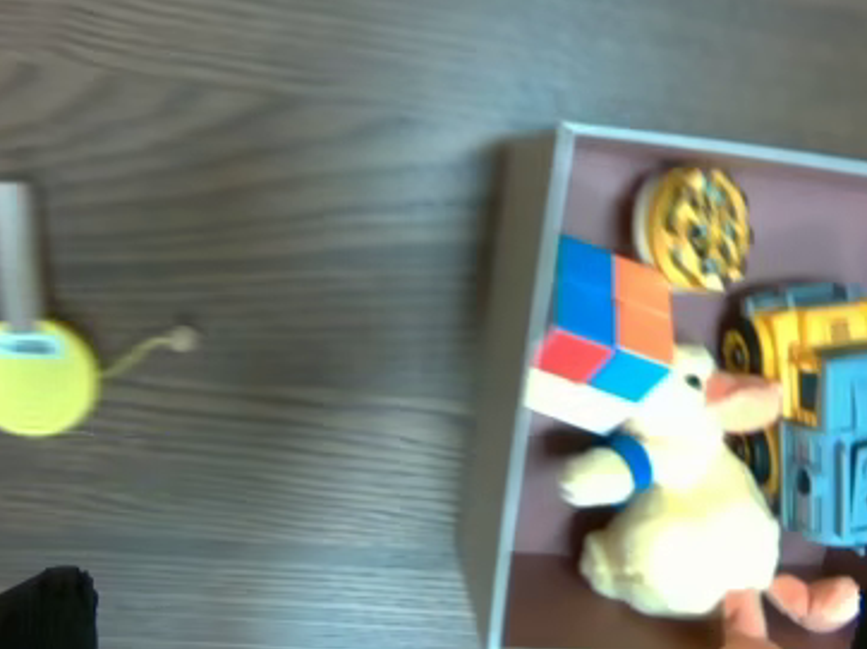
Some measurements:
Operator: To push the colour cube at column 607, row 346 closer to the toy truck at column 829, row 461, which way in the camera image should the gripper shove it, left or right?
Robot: Right.
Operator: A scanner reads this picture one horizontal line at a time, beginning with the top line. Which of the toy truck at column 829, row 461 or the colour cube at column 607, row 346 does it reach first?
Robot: The colour cube.
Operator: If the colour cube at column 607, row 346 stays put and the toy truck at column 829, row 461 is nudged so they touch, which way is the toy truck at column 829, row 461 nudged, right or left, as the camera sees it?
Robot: Left.
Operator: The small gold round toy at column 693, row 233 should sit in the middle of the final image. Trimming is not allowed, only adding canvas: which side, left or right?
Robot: Right.
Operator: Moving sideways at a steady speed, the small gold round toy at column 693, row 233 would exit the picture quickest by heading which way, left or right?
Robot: Right.
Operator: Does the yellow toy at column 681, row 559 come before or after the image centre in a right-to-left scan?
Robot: Before.
